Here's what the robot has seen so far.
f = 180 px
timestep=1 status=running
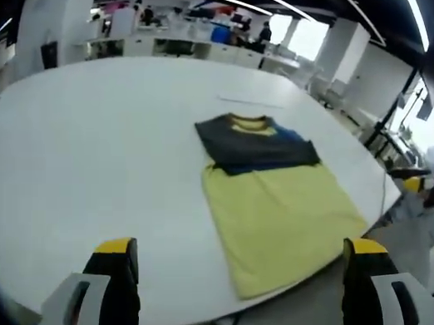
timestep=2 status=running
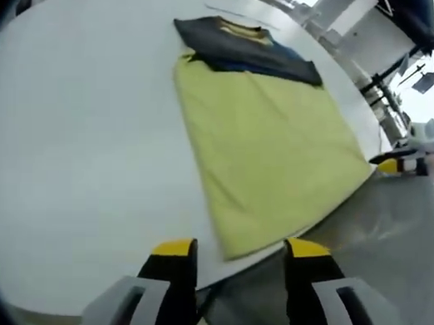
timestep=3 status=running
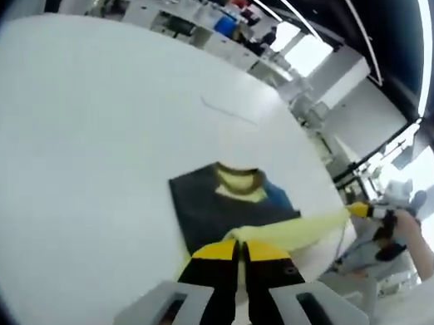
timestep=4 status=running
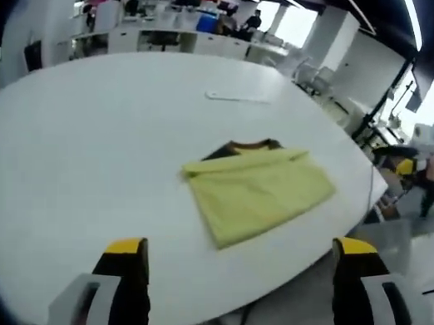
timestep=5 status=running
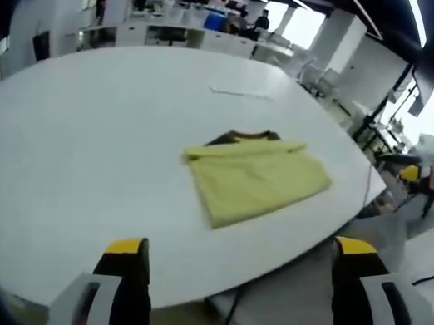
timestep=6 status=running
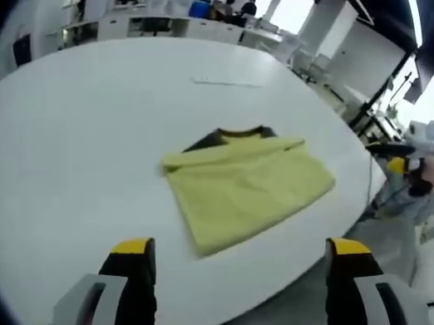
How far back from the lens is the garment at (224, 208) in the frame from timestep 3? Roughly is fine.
0.3 m
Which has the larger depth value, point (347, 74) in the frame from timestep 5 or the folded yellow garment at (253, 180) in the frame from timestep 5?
point (347, 74) in the frame from timestep 5
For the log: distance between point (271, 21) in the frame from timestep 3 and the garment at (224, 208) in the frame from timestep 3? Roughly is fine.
8.9 m
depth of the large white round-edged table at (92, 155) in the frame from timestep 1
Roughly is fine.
0.3 m
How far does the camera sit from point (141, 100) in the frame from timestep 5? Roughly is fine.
0.5 m
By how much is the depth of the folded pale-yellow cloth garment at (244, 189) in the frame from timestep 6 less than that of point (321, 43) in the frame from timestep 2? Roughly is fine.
2.2 m
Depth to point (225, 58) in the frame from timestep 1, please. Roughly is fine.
2.2 m
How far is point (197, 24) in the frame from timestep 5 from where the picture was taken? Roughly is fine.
1.9 m
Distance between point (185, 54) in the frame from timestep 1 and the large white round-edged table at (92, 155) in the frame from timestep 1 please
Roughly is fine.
3.2 m
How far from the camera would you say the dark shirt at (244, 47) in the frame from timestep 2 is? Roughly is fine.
0.3 m
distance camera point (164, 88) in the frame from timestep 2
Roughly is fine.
0.2 m
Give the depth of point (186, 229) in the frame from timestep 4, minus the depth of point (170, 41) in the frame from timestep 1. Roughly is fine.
-2.3 m
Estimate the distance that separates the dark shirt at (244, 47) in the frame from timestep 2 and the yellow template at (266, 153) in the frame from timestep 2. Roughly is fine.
0.2 m
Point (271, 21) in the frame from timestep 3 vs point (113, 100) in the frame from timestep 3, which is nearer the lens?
point (113, 100) in the frame from timestep 3
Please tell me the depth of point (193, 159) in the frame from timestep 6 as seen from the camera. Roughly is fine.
0.3 m
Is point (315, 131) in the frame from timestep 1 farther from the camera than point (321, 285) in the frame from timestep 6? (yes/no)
yes
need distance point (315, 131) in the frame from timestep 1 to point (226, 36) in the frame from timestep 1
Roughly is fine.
2.2 m
